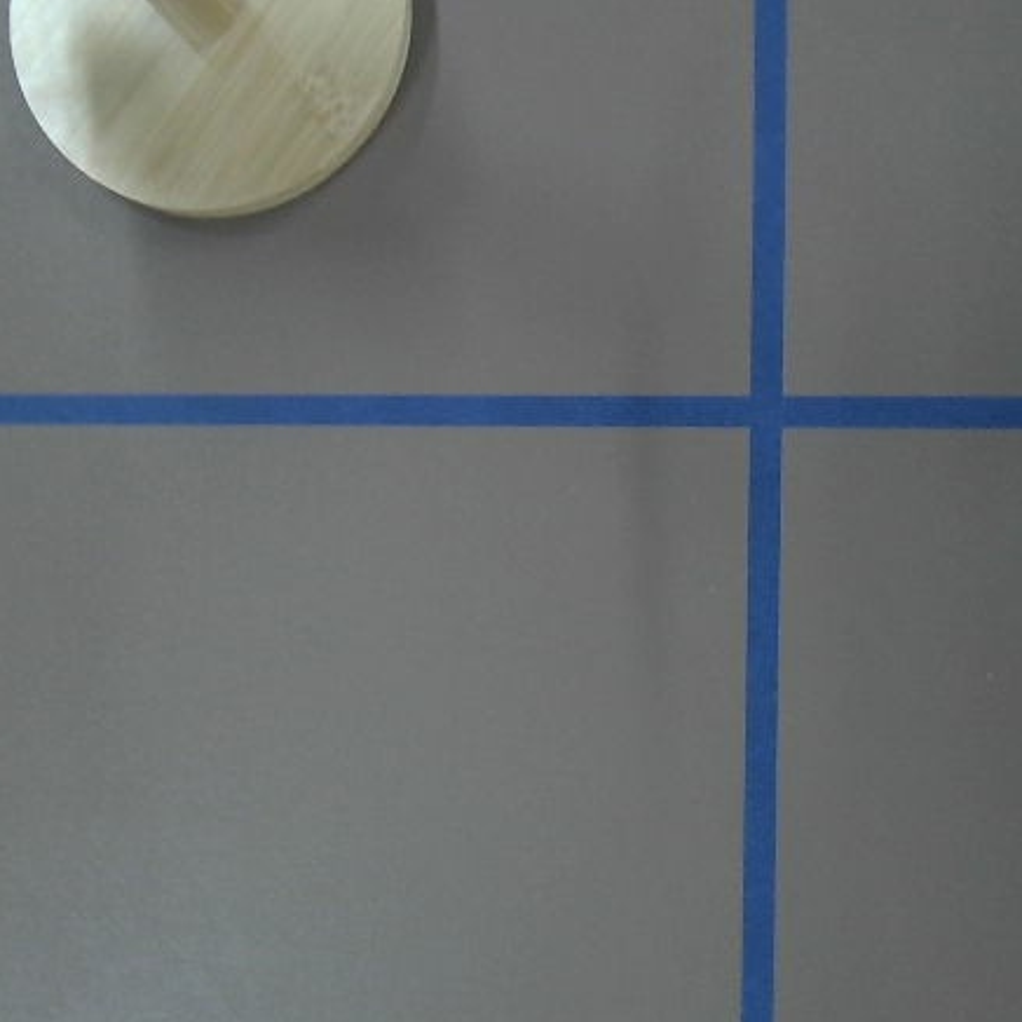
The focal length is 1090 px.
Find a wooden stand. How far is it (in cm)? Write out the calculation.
Location: (207, 87)
Edge pixels: (22, 87), (394, 87)
Span in the image = 394 − 22 = 372 px
Real span ≈ 11.8 cm
Depth = focal length × real span ÷ span in the image = 1090 × 11.8 ÷ 372 = 34.6 cm
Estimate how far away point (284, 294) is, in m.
0.348
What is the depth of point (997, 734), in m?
0.335
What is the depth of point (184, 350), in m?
0.351
